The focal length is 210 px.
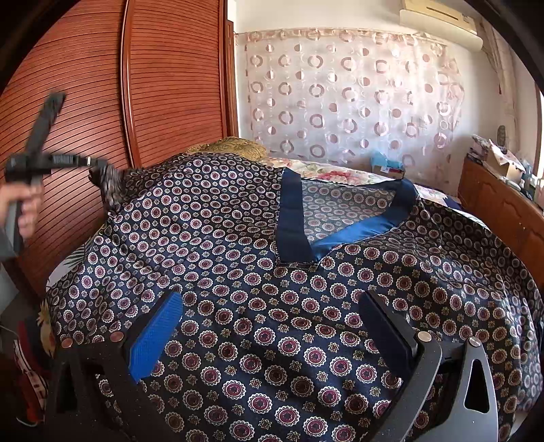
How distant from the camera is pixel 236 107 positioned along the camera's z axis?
1957 millimetres

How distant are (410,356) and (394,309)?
0.103 meters

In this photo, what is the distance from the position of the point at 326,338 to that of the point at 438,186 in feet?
7.137

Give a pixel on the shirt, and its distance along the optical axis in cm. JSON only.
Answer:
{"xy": [237, 238], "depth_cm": 23.6}

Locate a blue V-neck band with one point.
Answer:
(292, 217)

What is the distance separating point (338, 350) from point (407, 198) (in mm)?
244

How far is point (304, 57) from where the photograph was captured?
146.2cm

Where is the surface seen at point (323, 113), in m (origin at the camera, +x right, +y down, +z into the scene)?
(0.505, -1.115, 1.714)

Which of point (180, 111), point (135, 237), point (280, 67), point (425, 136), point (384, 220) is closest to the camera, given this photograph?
point (135, 237)

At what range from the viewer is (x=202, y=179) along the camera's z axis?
30.3cm

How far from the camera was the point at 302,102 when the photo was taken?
1.734 m

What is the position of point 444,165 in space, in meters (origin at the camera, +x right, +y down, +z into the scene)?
(1.646, -0.626, 1.404)

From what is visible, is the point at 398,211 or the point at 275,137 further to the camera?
the point at 275,137

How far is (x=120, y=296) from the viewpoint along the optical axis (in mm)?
162

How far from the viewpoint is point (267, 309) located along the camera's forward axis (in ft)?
0.518

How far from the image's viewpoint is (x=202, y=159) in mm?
322

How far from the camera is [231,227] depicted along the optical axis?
0.256 meters

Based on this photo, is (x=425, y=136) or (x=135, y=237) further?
(x=425, y=136)

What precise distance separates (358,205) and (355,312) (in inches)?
7.51
